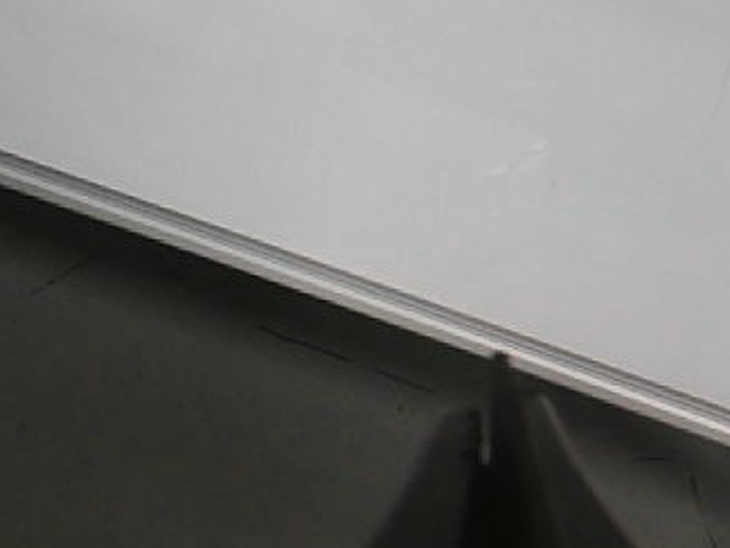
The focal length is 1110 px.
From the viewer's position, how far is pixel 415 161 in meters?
0.46

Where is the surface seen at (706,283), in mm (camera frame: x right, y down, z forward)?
(137, 4, 438)

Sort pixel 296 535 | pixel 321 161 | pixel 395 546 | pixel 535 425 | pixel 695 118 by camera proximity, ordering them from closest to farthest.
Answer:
pixel 395 546, pixel 535 425, pixel 695 118, pixel 321 161, pixel 296 535

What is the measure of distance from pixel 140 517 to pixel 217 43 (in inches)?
31.95

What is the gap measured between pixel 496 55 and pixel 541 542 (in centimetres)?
35.1

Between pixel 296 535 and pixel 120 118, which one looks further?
pixel 296 535

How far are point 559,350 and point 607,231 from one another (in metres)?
0.07

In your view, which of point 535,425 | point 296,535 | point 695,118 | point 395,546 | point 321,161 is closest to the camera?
point 395,546

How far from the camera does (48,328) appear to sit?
1.26 metres

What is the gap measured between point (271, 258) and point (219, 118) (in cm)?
6.9

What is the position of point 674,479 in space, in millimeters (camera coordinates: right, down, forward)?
(330, 218, 1178)

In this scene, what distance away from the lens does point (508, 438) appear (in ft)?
0.34

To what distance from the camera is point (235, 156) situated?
0.49 metres

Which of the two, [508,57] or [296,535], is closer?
[508,57]

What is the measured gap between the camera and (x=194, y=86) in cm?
47.5

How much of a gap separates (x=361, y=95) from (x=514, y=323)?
0.394 feet

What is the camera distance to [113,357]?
4.079ft

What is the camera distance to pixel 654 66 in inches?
15.67

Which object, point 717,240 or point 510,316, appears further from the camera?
point 510,316

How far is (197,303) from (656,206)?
2.912ft

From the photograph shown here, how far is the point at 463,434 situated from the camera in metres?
0.10

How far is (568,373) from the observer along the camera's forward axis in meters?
0.48

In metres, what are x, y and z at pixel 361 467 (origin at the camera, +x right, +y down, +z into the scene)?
(-0.002, 0.202, 1.189)
